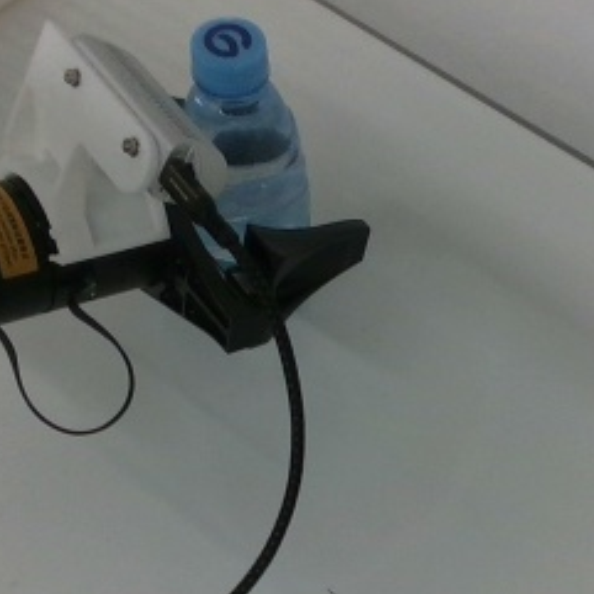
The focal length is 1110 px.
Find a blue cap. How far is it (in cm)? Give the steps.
Pixel: (230, 67)
Edges: (193, 57), (267, 57)
Size in the image = 267 - 193 = 74 px
Physical size ≈ 2.9 cm
Distance = focal length · physical size / size in the image = 1110 · 2.9 / 74 = 43.5 cm
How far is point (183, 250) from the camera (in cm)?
43.8
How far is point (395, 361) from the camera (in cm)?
57.2
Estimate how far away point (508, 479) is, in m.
0.54
